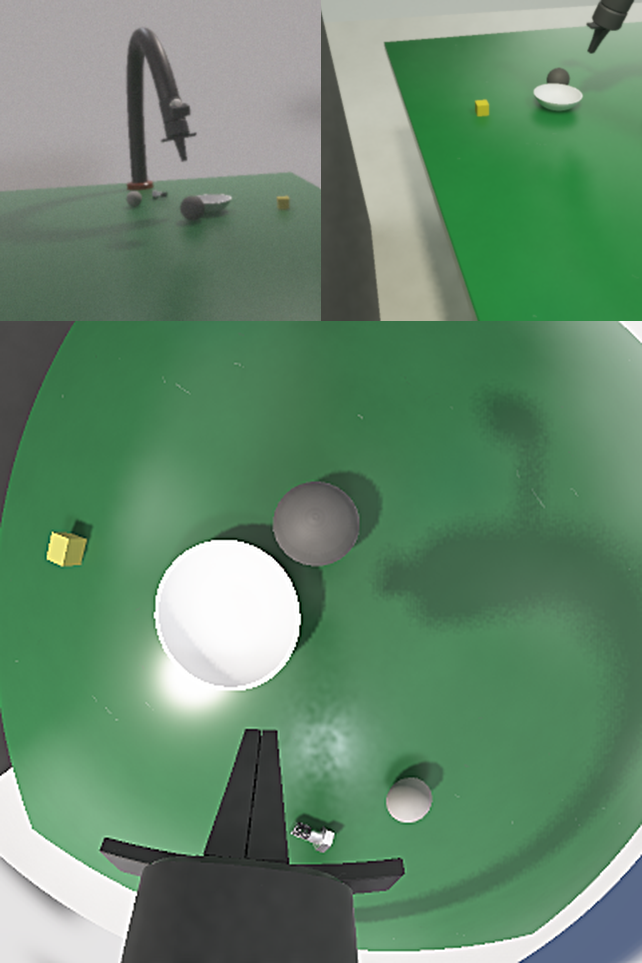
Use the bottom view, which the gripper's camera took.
Query: What's the depth of the cube at [66, 549] in this frame?
Result: 202mm
Query: Report the depth value at the bolt at [313, 834].
Result: 275mm
Query: Is the ball at [316, 524] out past 100mm from the camera?
Result: yes
Query: Please report the distance between the lens and the bowl at [228, 615].
Result: 237mm
Query: I'd like to know which is nearer the camera: pixel [20, 766] or pixel [42, 602].
Result: pixel [42, 602]
Query: By how much does the camera's distance to pixel [26, 697] exceed its distance to pixel [584, 564]?
Result: 45mm
Query: What's the 3D distance the bolt at [313, 834] to pixel [460, 757]?
Result: 163mm
